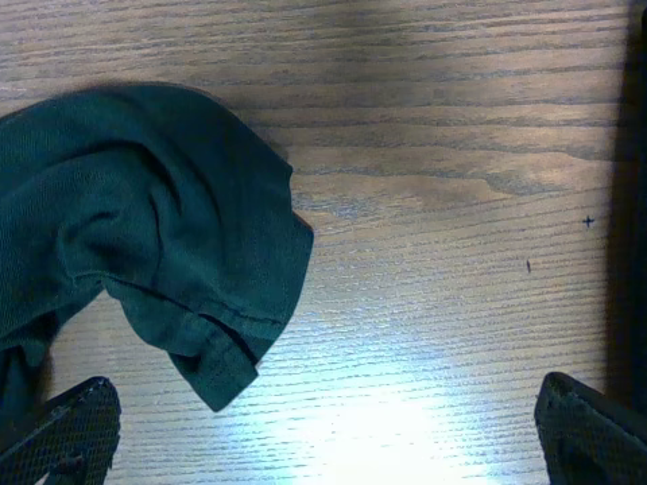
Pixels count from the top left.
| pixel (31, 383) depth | 21 centimeters |
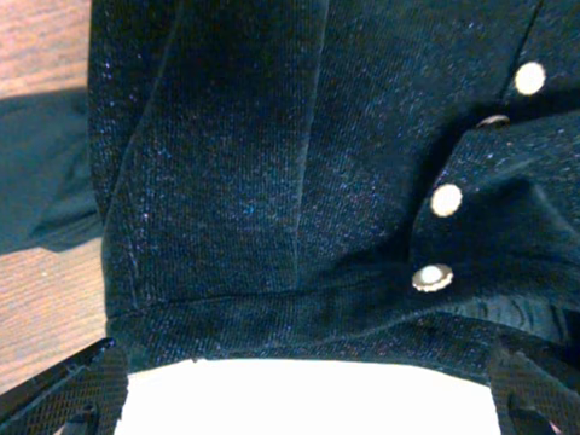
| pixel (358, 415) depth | 31 centimeters |
